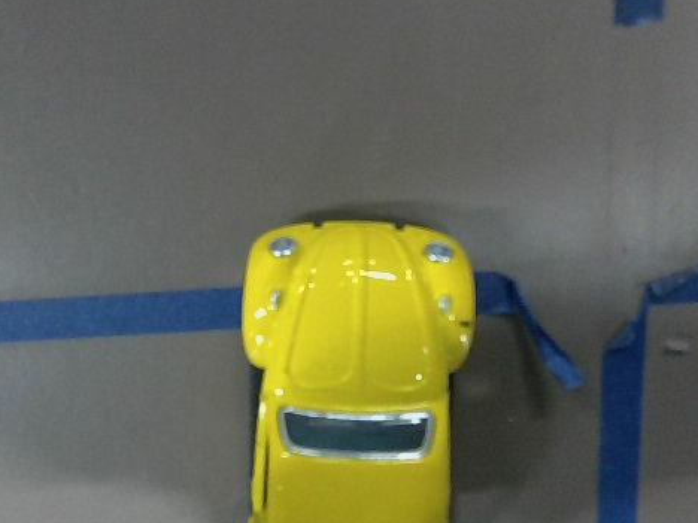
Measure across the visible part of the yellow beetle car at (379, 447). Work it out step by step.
Actual span ≈ 3.9 cm
Edges: (255, 441), (447, 451)
Apparent span = √((447 − 255)² + (451 − 441)²) = 192 px
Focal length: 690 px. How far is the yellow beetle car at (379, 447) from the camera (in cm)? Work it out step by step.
Distance = focal length × actual span / apparent span = 690 × 3.9 / 192 = 14.0 cm
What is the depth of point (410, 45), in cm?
14.8
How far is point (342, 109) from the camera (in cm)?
15.2
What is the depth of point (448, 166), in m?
0.15
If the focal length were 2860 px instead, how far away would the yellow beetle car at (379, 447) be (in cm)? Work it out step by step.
Distance = focal length × actual span / apparent span = 2860 × 3.9 / 192 = 58.1 cm
